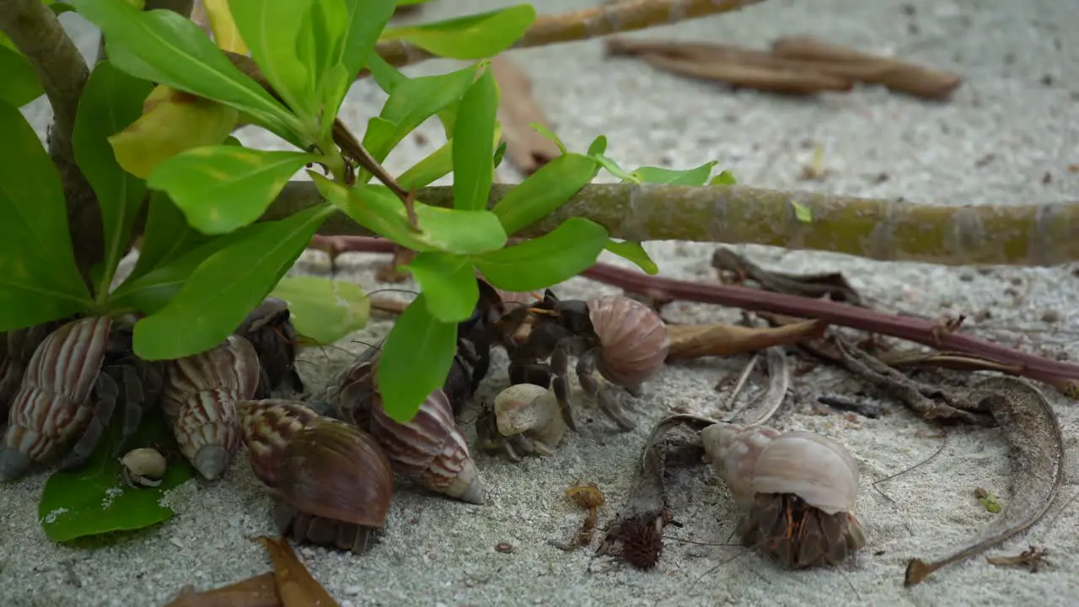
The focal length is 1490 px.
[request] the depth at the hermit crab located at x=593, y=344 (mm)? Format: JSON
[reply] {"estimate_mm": 608}
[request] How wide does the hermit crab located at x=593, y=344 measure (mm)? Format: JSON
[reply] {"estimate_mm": 53}
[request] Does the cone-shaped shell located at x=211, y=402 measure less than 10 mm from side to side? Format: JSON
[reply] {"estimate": false}
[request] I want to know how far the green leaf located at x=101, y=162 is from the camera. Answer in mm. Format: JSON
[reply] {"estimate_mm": 588}
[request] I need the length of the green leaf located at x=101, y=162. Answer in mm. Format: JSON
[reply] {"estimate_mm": 93}
